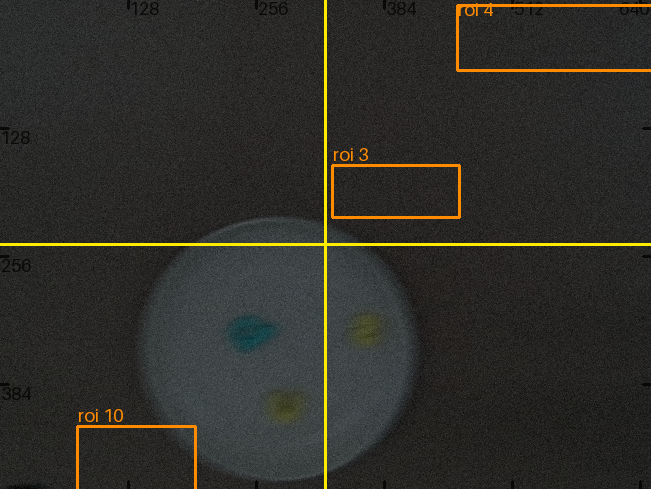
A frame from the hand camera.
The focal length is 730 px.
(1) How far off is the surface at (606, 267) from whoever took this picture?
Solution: 0.542 m or so.
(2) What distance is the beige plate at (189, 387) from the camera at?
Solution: That's 0.551 m.
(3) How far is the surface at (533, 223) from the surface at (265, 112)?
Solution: Close to 0.213 m.
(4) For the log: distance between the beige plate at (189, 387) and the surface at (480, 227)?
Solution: Just about 0.248 m.
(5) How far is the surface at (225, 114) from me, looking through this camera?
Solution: Around 0.531 m.
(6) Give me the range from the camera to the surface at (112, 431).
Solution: The camera is 0.567 m from the surface at (112, 431).
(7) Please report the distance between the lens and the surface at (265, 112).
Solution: I'd estimate 0.531 m.
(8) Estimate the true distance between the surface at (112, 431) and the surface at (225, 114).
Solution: I get 0.260 m.
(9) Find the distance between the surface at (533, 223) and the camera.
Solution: That's 0.539 m.
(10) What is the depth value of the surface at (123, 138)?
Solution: The surface at (123, 138) sits about 0.535 m away.
